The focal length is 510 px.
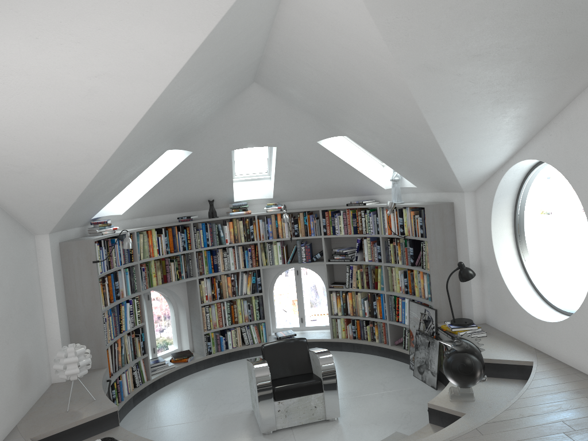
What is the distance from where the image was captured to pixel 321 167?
6752 millimetres

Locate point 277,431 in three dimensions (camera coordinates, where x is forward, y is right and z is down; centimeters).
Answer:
(507, -17, 225)

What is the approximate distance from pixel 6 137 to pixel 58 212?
1351 millimetres

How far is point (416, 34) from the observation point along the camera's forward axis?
9.59 feet

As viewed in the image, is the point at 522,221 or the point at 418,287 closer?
the point at 418,287

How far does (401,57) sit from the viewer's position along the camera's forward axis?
3113 mm

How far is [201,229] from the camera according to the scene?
706cm

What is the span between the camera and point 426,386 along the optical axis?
228 inches

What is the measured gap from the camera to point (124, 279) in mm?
6070

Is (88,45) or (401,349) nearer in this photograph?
(88,45)

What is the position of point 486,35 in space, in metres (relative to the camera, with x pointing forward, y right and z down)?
(3.03, 1.14, -1.01)

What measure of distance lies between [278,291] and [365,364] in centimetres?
2506

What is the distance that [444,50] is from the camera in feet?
10.2

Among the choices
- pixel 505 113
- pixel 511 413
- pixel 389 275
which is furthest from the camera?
pixel 389 275

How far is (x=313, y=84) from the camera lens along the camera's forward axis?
4.45 metres

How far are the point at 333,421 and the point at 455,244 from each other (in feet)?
7.82

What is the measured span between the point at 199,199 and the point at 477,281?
377 centimetres

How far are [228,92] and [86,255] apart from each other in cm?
226

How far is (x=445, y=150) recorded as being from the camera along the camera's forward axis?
4.47 meters

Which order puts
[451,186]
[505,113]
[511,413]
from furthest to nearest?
[451,186], [505,113], [511,413]

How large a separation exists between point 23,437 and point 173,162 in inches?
127

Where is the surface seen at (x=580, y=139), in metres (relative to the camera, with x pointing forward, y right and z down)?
(3.92, 2.21, -0.50)

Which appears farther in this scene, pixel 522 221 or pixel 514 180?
pixel 522 221
